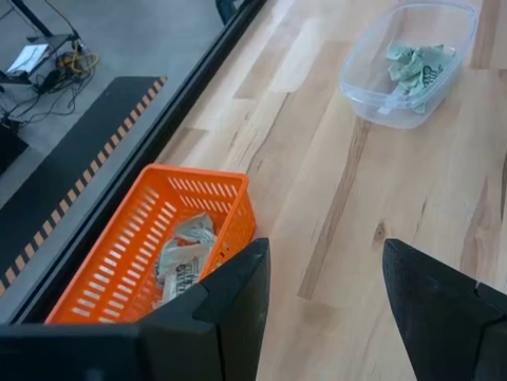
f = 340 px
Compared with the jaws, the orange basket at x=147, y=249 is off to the left.
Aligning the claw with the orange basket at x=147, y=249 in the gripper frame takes 147 millimeters left and 98 millimeters down.
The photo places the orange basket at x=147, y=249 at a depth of 310 millimeters.
